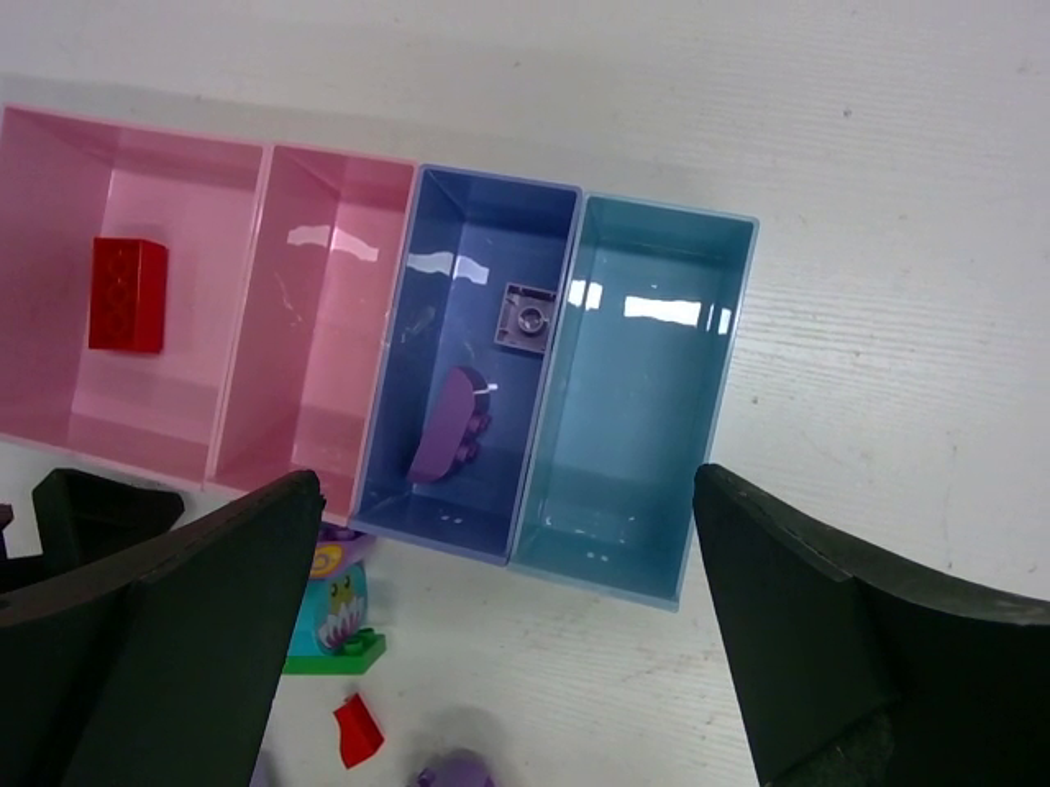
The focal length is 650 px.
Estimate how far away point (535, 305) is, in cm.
33.8
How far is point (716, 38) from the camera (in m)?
0.337
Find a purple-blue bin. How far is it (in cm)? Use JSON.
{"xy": [430, 525], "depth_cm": 30.7}
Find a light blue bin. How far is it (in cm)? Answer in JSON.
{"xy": [639, 395], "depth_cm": 34.1}
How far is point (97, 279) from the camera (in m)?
0.364
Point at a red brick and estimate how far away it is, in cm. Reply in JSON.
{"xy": [125, 295], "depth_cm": 36.3}
